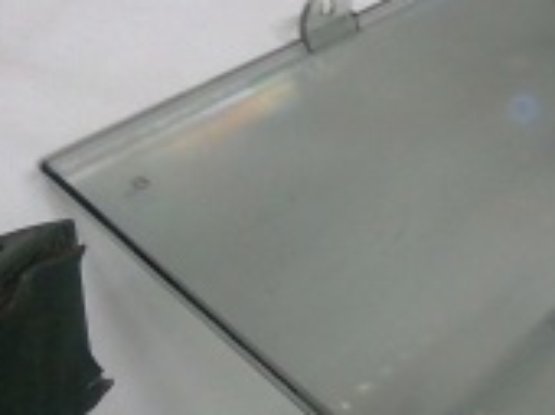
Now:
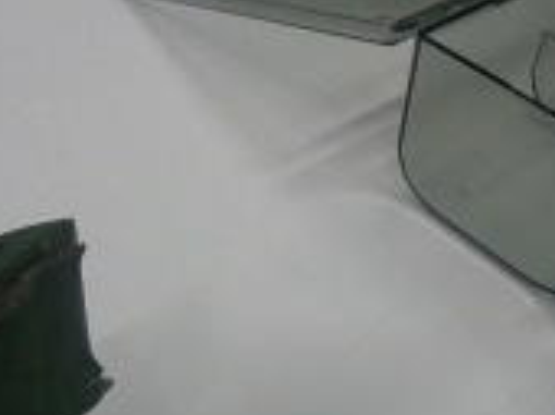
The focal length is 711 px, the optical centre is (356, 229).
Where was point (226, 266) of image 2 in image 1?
out of view
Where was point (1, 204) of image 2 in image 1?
out of view
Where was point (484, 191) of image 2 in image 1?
out of view
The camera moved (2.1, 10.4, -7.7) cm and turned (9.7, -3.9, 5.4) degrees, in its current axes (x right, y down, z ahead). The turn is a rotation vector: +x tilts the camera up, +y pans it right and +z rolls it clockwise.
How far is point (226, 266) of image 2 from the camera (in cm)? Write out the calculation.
In image 1: out of view, so can't triangulate
Depth ~ 16.3 cm
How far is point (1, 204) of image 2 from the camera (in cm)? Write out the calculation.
In image 1: out of view, so can't triangulate
Depth ~ 16.8 cm
